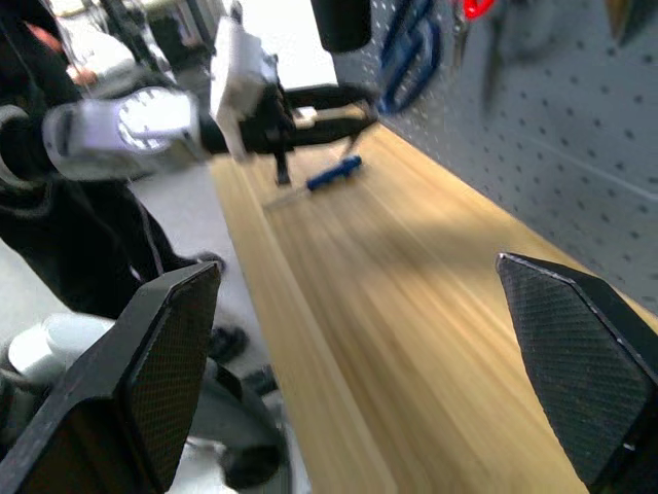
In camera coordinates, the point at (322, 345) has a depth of 36.3 cm.
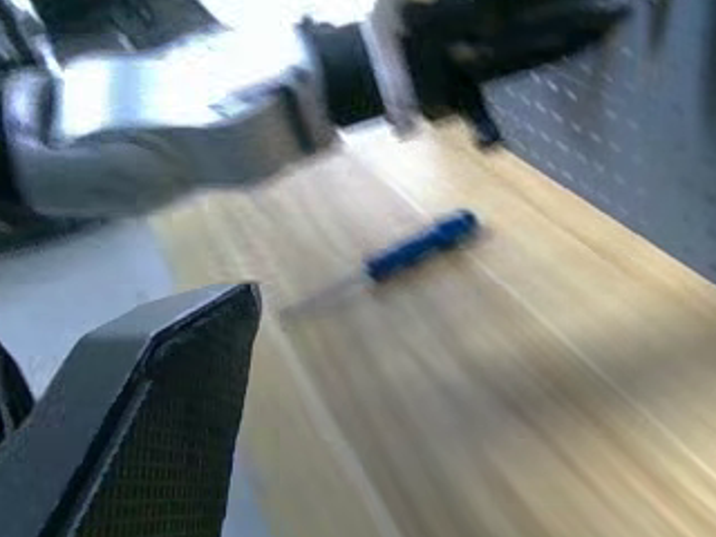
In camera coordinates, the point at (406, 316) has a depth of 56.9 cm.
